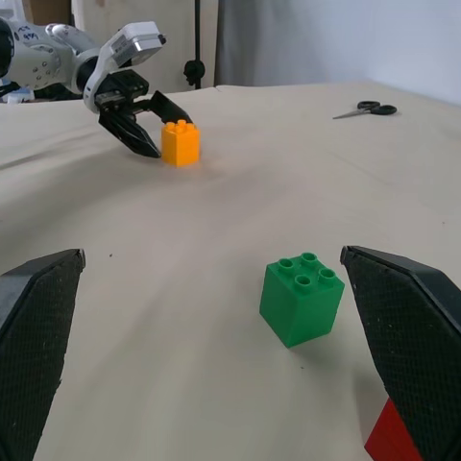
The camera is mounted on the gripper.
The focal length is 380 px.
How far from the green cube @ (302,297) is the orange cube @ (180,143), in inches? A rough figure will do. ~10 inches
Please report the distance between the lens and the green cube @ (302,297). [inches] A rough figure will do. ~8 inches
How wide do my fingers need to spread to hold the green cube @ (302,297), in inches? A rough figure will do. ~2 inches
